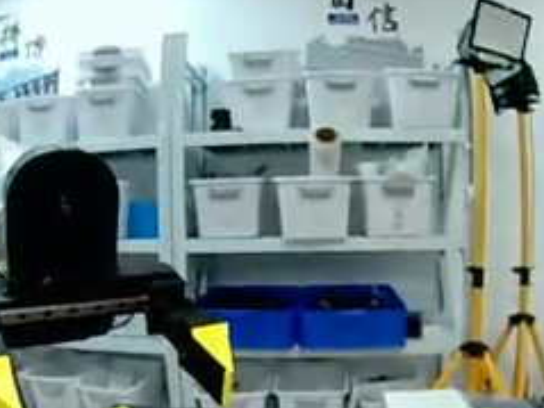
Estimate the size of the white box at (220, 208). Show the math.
Actual span: about 24.5 cm
Opposite edges: (196, 208), (258, 208)
Span in pixels = 258 - 196 = 62 px
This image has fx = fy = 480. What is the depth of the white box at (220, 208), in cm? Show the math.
Depth = focal length * actual span / span in pixels = 480 * 24.5 / 62 = 189.7 cm
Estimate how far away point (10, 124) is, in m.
1.871
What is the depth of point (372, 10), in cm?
227.1
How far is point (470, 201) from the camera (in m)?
1.741
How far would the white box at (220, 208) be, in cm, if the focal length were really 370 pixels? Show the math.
Depth = focal length * actual span / span in pixels = 370 * 24.5 / 62 = 146.2 cm
